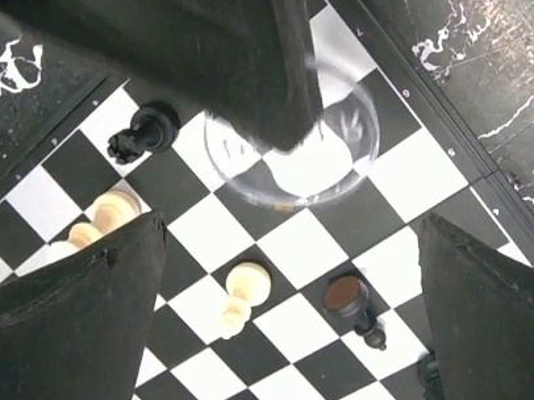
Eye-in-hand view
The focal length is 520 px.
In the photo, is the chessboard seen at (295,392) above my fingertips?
no
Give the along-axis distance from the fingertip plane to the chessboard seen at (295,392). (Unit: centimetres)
1.0 cm
